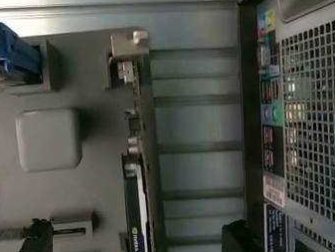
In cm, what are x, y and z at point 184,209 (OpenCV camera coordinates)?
(1.4, 7.2, 34.6)

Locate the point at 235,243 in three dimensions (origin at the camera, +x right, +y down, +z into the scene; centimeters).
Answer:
(2.2, 3.8, 13.2)

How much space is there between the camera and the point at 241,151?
1.140ft

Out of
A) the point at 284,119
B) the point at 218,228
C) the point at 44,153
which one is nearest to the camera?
the point at 44,153

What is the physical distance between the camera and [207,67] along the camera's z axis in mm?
340

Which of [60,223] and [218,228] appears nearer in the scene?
[60,223]

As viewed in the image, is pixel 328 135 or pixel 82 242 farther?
pixel 82 242

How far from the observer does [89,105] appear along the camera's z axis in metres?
0.32

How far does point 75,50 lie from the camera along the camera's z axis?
1.040 ft

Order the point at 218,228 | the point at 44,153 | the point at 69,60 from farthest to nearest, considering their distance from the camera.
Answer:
the point at 218,228 → the point at 69,60 → the point at 44,153

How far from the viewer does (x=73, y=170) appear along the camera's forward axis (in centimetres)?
32.3

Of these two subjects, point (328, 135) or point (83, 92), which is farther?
point (83, 92)

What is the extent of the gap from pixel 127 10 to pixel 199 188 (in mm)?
164

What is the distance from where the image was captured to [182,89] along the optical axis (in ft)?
1.11

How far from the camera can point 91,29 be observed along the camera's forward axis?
0.33 meters

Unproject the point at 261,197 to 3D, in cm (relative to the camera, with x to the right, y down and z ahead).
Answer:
(7.6, 5.8, 33.3)

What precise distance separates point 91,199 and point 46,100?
3.61 inches

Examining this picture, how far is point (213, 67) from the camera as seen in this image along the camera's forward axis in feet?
1.12

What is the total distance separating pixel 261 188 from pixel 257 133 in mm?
46

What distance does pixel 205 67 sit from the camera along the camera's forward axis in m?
0.34

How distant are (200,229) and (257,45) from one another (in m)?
0.16

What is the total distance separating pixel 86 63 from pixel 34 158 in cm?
15.4

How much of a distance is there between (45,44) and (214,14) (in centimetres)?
14.7
